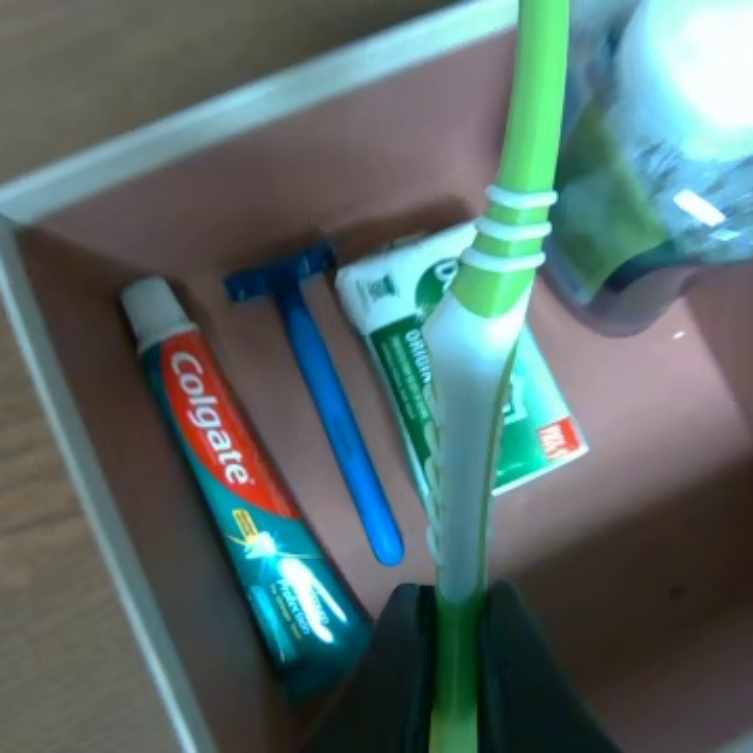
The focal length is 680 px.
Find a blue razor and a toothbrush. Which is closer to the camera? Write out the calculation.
Blue razor: at (272, 281), depth ≈ 24.0 cm
Toothbrush: at (471, 327), depth ≈ 7.5 cm
Compare the depths: 7.5 < 24.0
Answer: toothbrush
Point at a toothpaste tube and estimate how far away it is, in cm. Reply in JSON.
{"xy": [310, 615], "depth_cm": 21.7}
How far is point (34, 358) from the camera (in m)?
0.15
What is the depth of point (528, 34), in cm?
7.3
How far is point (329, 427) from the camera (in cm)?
23.6
